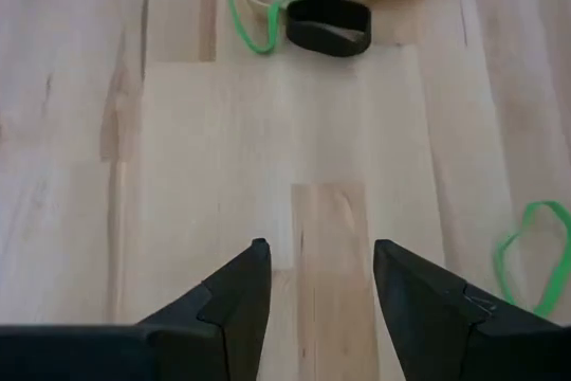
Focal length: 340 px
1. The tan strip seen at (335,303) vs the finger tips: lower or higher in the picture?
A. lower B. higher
A
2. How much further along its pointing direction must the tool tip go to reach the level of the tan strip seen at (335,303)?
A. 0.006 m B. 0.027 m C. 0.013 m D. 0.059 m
D
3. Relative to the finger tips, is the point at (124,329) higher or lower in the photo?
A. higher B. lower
B
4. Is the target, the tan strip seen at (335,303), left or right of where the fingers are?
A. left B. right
B
